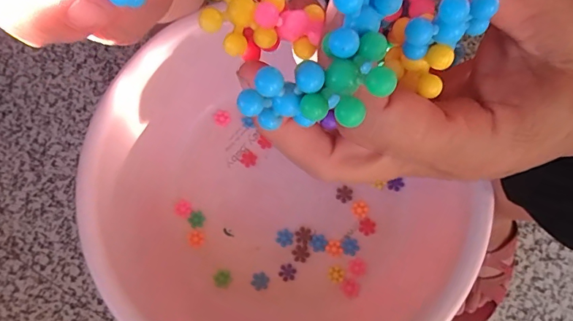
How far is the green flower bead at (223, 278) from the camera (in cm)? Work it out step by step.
Edge pixels: (212, 278), (232, 278)
Actual span ~ 2.9 cm
Span in the image = 232 - 212 = 20 px
Focal length ~ 430 px
Distance from the camera = focal length * actual span / span in the image = 430 * 2.9 / 20 = 62.4 cm
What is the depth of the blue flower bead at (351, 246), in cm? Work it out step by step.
Edge pixels: (350, 237), (350, 255)
Actual span ~ 2.8 cm
Span in the image = 255 - 237 = 18 px
Distance from the camera = focal length * actual span / span in the image = 430 * 2.8 / 18 = 66.9 cm
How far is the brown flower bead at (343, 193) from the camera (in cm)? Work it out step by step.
Edge pixels: (344, 185), (344, 203)
Actual span ~ 2.8 cm
Span in the image = 203 - 185 = 18 px
Distance from the camera = focal length * actual span / span in the image = 430 * 2.8 / 18 = 66.9 cm
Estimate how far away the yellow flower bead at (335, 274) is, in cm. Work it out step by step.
Edge pixels: (327, 274), (345, 274)
Actual span ~ 2.7 cm
Span in the image = 345 - 327 = 18 px
Distance from the camera = focal length * actual span / span in the image = 430 * 2.7 / 18 = 64.5 cm
